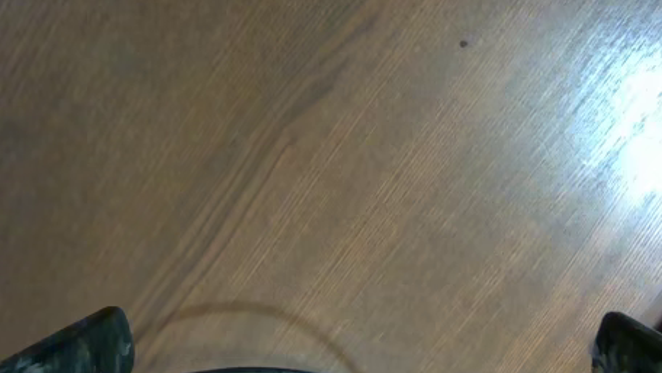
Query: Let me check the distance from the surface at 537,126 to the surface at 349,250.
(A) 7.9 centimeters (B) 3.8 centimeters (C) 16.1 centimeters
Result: C
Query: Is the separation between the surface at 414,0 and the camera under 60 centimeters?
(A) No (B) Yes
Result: B
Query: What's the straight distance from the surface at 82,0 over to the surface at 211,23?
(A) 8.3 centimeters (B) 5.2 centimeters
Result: A
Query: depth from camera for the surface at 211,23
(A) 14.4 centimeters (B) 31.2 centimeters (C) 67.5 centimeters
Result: B
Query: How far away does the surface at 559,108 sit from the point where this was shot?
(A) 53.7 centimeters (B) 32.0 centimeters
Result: B
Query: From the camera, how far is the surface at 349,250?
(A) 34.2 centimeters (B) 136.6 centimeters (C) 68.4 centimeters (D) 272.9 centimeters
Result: A
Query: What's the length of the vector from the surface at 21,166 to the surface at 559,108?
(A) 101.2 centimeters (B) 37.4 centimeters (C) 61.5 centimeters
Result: B
